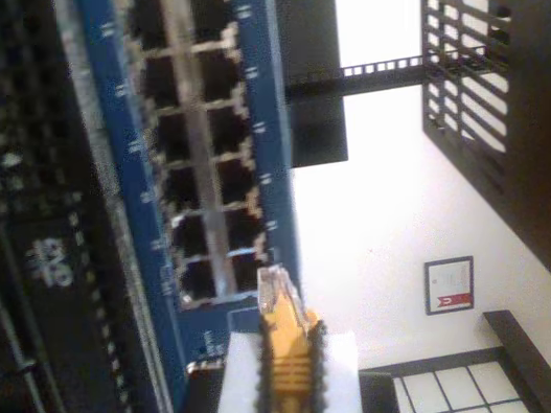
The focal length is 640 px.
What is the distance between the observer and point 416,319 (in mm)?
4456

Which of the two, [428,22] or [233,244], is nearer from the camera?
[233,244]

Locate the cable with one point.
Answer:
[289,363]

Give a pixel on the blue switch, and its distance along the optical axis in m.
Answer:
(260, 161), 0.163 m

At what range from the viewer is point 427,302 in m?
4.401

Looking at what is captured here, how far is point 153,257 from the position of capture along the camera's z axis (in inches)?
6.75

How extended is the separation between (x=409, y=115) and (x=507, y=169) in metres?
3.354

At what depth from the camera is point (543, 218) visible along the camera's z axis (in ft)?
1.204

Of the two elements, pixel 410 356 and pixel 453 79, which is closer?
pixel 453 79

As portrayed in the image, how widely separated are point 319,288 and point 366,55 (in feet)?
6.112

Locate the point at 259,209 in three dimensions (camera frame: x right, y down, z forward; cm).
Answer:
(-0.4, 0.1, 17.0)

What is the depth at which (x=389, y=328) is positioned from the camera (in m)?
4.472

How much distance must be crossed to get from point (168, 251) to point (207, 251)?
1.0 cm

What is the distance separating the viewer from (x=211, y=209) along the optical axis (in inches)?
6.60

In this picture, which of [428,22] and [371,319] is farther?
[371,319]

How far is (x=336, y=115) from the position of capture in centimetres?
283.0

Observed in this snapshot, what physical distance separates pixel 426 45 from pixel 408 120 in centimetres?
319.1

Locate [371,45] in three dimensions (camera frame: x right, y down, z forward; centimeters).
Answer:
(43.6, -72.9, 288.2)

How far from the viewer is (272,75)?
0.154 metres
